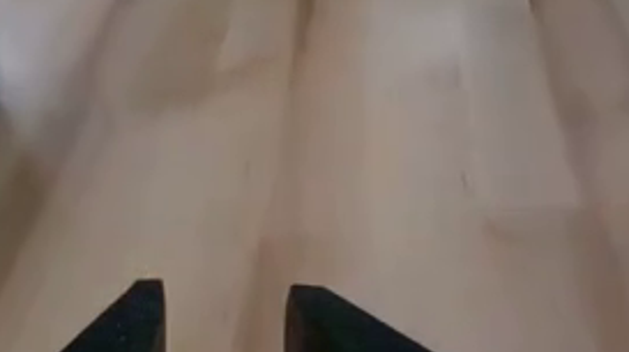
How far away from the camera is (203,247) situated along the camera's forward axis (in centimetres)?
32.4

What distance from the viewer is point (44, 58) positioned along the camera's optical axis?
46.6 cm

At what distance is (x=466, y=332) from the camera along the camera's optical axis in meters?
0.285

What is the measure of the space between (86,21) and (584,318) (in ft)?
1.209

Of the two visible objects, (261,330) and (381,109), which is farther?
(381,109)

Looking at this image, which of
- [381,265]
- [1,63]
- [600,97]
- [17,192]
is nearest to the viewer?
[381,265]

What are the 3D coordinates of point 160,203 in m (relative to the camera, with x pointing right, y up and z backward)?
(-0.073, -0.013, -0.347)

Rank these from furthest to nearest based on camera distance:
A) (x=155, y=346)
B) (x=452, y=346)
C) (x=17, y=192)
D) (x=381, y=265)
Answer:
(x=17, y=192)
(x=381, y=265)
(x=452, y=346)
(x=155, y=346)

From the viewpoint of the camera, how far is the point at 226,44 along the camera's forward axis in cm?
46.4

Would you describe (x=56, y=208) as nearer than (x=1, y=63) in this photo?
Yes

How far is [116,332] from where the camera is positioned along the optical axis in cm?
8.3

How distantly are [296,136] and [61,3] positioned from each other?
10.02 inches

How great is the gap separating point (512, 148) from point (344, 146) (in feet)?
0.251

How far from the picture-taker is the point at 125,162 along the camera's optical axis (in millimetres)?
373

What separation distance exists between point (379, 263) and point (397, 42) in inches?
7.09

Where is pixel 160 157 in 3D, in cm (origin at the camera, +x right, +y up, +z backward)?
(-7.9, 0.9, -37.5)

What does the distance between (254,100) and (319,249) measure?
12.4cm

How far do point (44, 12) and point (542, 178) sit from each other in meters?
0.359

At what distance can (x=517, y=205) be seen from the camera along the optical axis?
33.8 cm

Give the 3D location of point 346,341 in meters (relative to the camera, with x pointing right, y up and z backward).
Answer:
(0.003, -0.018, -0.085)

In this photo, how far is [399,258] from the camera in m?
0.315

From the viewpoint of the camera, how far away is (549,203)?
33.9 centimetres

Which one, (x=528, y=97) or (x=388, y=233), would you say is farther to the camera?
(x=528, y=97)
